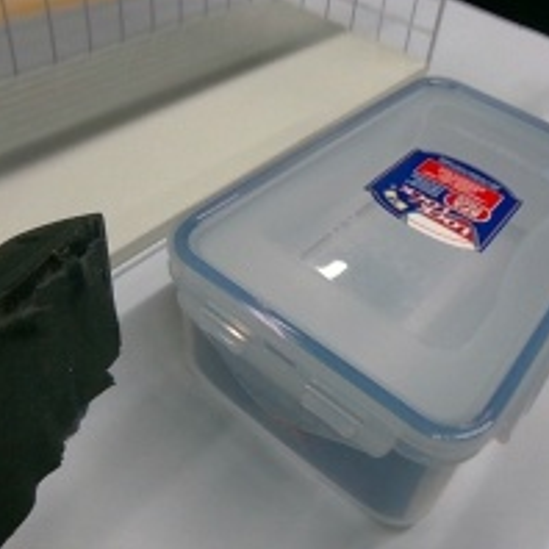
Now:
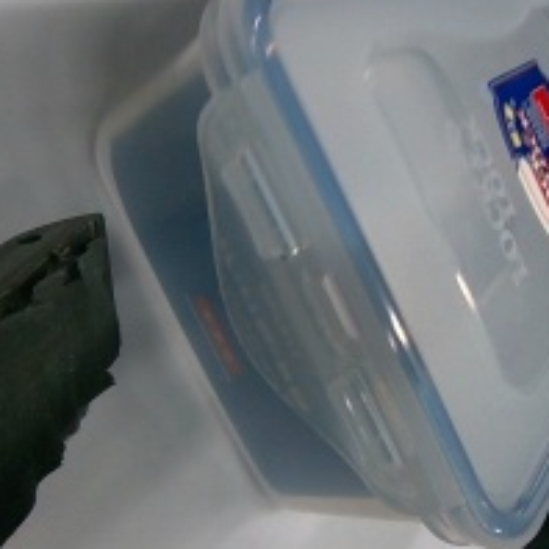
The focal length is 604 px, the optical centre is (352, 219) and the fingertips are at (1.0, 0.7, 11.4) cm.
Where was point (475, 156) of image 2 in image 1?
[360, 235]
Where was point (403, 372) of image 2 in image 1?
[332, 371]
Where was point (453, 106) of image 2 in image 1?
[335, 216]
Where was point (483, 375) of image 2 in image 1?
[409, 352]
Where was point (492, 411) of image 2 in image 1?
[424, 370]
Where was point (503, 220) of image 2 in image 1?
[398, 258]
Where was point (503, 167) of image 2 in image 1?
[389, 228]
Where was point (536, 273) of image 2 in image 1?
[448, 274]
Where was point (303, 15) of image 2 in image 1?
[216, 230]
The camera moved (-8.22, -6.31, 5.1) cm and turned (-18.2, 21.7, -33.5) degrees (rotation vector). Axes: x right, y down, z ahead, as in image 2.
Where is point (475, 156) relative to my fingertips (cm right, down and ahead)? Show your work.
In image 1: (360, 235)
Lens distortion: small
Without the rotation = (360, 235) rotated by (18.2, -21.7, 33.5) degrees = (177, -28)
Disparity in x = 177 − 475 = -298 px
Pixels from centre = 177 − 352 = -175 px
Depth = (focal length × move right − pixels from centre × move ahead) ÷ disparity = (604 × (-8.22) − (-175) × 5.1) ÷ (-298) = (-4964.88 − (-892.5)) ÷ (-298) = -4072.38 ÷ (-298) = 13.7 cm
Right of the camera = (x − centre x) × depth ÷ focal length = (475 − 352) × 13.7 ÷ 604 = 2.8 cm
Down from the camera = (y − centre y) × depth ÷ focal length = (156 − 219) × 13.7 ÷ 604 = -1.4 cm
Offset = (right, down, depth) − fingertips = (2.8, -1.4, 13.7) − (1.0, 0.7, 11.4) = (1.8, -2.1, 2.3) cm
Between the fingers? no
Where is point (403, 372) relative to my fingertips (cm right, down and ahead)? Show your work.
In image 1: (332, 371)
Lens distortion: small
Without the rotation = (332, 371) rotated by (18.2, -21.7, 33.5) degrees = (70, 80)
Disparity in x = 70 − 403 = -333 px
Pixels from centre = 70 − 352 = -282 px
Depth = (focal length × move right − pixels from centre × move ahead) ÷ disparity = (604 × (-8.22) − (-282) × 5.1) ÷ (-333) = (-4964.88 − (-1438.2)) ÷ (-333) = -3526.68 ÷ (-333) = 10.6 cm
Right of the camera = (x − centre x) × depth ÷ focal length = (403 − 352) × 10.6 ÷ 604 = 0.9 cm
Down from the camera = (y − centre y) × depth ÷ focal length = (372 − 219) × 10.6 ÷ 604 = 2.7 cm
Offset = (right, down, depth) − fingertips = (0.9, 2.7, 10.6) − (1.0, 0.7, 11.4) = (-0.1, 2.0, -0.8) cm
Between the fingers? maybe
